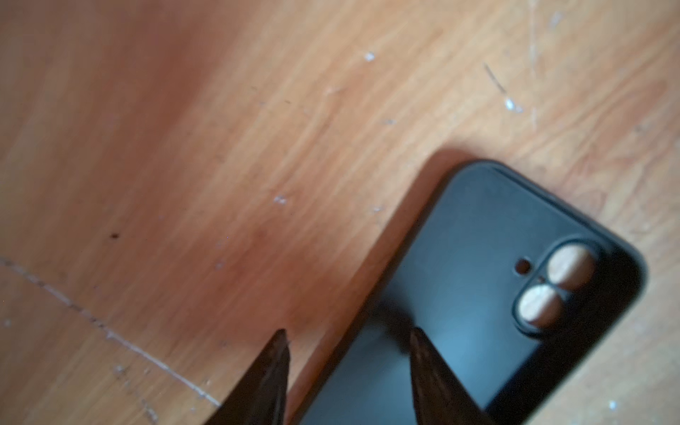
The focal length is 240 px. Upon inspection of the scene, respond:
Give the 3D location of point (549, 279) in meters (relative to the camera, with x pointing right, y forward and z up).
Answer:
(0.079, 0.092, -0.027)

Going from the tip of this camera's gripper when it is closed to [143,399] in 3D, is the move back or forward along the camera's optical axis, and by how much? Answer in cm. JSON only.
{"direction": "forward", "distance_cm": 1.8}

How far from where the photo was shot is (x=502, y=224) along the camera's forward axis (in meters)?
0.089

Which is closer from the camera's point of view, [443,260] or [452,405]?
[452,405]

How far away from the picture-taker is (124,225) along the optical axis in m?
0.098

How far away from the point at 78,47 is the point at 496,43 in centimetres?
14.9

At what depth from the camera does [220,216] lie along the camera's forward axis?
0.095m

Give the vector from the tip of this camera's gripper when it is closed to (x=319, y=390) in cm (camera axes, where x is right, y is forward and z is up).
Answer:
(-1.1, 1.1, -2.6)

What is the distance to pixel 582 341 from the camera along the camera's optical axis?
3.66 inches

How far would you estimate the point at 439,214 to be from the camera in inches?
3.48

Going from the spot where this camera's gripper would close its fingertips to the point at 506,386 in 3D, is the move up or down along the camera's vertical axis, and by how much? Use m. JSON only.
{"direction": "down", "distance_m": 0.020}

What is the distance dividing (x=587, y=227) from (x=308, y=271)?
0.105 metres

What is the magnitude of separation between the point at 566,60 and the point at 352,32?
73 mm

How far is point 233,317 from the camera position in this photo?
0.102 m

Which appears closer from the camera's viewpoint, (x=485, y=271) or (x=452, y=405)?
(x=452, y=405)

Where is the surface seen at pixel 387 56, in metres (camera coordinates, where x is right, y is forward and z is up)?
(0.015, 0.083, 0.048)

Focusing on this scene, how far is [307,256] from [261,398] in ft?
0.144

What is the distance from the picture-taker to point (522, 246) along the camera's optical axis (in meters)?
0.089

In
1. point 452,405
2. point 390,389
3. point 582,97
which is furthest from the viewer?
point 390,389

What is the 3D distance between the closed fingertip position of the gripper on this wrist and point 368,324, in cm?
1.2

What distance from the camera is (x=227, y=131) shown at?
0.090m

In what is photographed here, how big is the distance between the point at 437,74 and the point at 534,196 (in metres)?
0.054

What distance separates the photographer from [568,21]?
78 mm

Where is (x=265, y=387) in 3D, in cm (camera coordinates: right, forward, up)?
(-2.5, 7.5, -5.4)

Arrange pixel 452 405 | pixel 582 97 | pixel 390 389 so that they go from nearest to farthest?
1. pixel 452 405
2. pixel 582 97
3. pixel 390 389

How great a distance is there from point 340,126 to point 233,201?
0.050m
